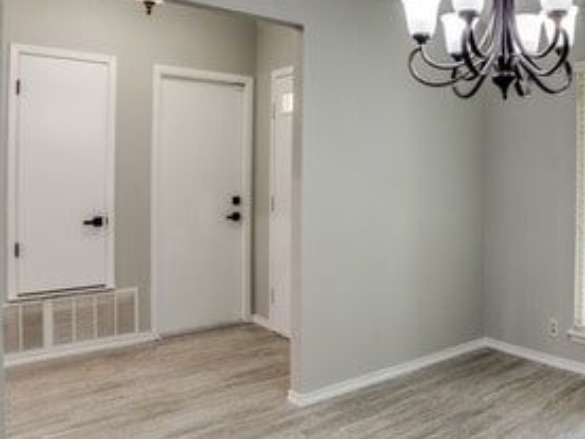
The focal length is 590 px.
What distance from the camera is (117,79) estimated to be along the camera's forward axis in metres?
5.02

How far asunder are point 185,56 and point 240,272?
1951 mm

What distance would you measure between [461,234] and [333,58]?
5.61 ft

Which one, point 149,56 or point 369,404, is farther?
point 149,56

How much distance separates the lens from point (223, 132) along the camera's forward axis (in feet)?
17.9

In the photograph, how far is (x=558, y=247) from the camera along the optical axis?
13.1 feet

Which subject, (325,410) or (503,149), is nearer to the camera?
(325,410)

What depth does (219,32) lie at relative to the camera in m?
5.37

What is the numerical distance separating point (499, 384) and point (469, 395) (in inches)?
11.1

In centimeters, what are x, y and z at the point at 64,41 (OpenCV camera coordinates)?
(-161, -135, 483)

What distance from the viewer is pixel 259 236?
560 centimetres

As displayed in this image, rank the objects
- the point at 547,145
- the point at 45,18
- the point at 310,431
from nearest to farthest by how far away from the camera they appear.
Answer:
1. the point at 310,431
2. the point at 547,145
3. the point at 45,18

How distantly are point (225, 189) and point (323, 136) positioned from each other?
1987 millimetres

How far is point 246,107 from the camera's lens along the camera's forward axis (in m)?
5.54

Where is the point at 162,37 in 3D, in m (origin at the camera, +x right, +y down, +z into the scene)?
(-1.00, -1.52, 5.15)

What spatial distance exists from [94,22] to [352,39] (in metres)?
2.19

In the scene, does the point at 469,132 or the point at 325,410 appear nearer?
the point at 325,410

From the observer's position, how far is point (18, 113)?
4.74 meters

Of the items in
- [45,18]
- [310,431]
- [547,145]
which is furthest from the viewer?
[45,18]

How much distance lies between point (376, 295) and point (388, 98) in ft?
4.44

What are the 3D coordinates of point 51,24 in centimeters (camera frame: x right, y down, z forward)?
(-168, -146, 479)

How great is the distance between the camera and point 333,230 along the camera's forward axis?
381cm

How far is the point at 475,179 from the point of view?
4494 mm
